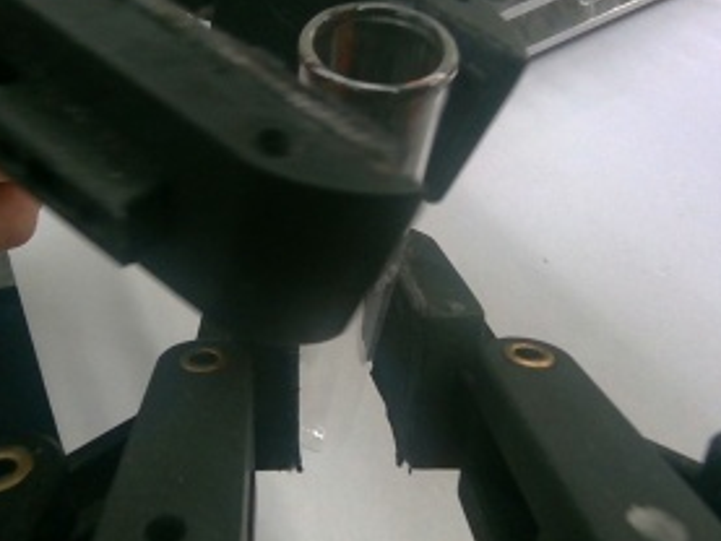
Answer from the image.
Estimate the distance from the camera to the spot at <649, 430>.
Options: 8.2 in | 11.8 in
8.2 in
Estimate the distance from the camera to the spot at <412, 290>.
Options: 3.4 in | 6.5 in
3.4 in
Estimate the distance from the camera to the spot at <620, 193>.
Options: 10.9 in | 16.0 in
10.9 in
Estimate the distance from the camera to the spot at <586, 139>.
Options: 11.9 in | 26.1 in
11.9 in
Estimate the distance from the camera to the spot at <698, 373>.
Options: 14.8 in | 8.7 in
8.7 in
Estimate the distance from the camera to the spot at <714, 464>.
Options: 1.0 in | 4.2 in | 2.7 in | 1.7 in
2.7 in
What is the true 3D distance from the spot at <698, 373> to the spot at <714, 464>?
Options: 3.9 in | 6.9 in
6.9 in
